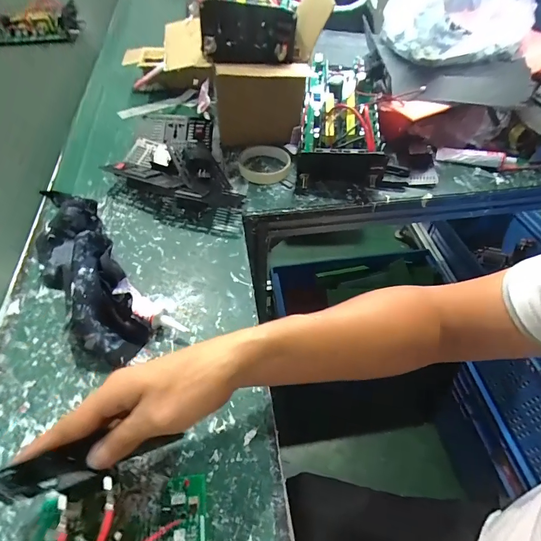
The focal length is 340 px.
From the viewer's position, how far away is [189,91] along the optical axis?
728 millimetres

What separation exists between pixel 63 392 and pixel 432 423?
3.322 feet

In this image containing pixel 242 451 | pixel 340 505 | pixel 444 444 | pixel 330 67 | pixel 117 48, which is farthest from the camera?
pixel 444 444

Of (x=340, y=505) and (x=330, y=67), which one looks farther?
(x=330, y=67)

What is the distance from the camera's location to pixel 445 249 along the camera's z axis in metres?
1.329

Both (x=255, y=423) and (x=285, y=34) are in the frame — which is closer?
(x=255, y=423)

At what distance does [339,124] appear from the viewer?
0.548 metres

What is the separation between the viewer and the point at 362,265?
107.8 cm

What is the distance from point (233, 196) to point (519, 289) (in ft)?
1.231

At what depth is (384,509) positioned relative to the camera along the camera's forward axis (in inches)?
17.74

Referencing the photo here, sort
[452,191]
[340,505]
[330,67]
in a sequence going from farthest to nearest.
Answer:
[330,67] → [452,191] → [340,505]

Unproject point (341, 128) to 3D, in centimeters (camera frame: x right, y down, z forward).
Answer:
(11.4, -22.9, 55.5)

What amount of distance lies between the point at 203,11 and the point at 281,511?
580 millimetres

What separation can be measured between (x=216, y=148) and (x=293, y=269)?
0.532m

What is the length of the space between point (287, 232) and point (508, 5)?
575 mm

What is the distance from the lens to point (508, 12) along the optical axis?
2.094ft

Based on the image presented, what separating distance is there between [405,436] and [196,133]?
97.5cm

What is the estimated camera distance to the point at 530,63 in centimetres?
62.4

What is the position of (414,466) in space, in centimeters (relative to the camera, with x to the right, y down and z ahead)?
(39.2, 53.2, 93.6)

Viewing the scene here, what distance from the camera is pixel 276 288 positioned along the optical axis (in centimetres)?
106.2

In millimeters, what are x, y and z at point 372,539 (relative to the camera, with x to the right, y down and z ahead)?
(121, 320, 410)

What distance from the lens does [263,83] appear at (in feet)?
1.524
